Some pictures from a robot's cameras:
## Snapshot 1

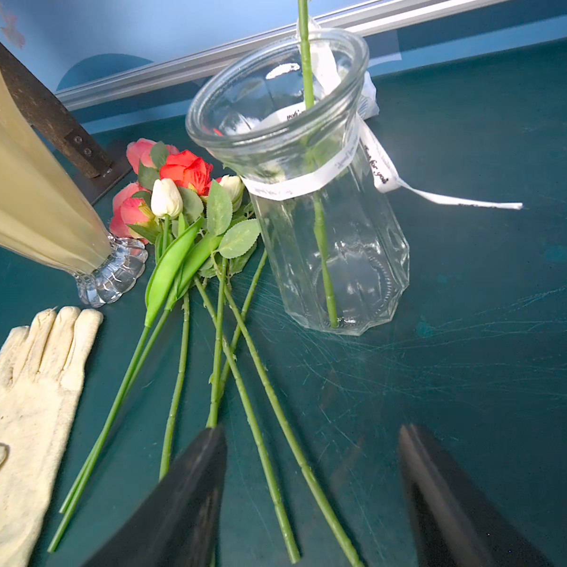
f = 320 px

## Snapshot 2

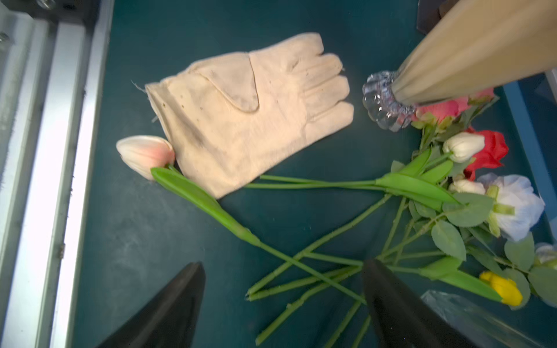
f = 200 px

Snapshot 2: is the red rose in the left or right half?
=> right
